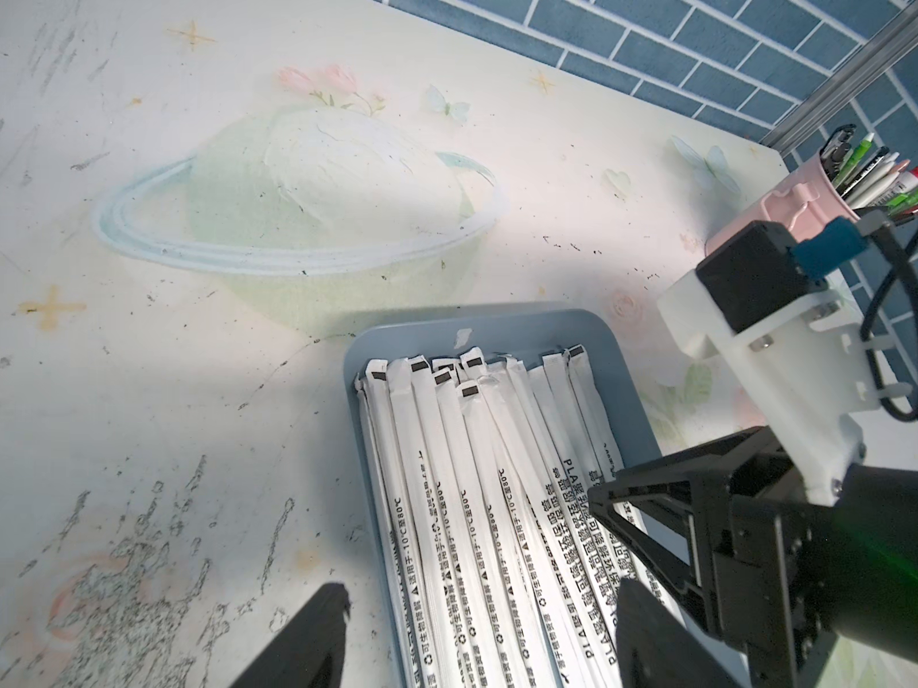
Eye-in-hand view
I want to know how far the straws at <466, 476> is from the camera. 22.6cm
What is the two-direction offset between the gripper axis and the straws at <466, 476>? left by 0.8cm; down by 6.7cm
